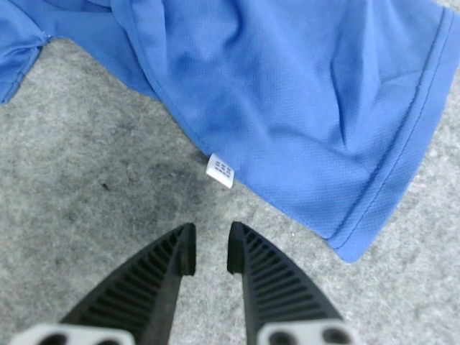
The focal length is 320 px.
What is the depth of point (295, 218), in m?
0.171
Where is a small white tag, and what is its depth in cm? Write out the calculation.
Pixel: (221, 169)
Edge pixels: (208, 162), (233, 178)
Size in the image = √((233 - 208)² + (178 - 162)²) = 30 px
Physical size ≈ 1.6 cm
Depth = focal length · physical size / size in the image = 320 · 1.6 / 30 = 17.1 cm
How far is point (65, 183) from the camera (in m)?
0.162
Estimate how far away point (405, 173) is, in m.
0.179
